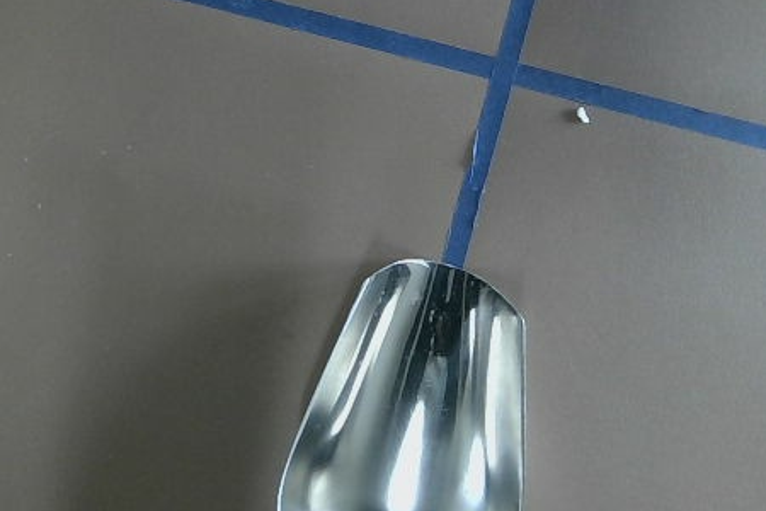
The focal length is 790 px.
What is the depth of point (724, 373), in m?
0.351
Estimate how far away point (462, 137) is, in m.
0.351
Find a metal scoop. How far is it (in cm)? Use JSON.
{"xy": [400, 486], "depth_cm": 33.0}
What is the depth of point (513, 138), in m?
0.351
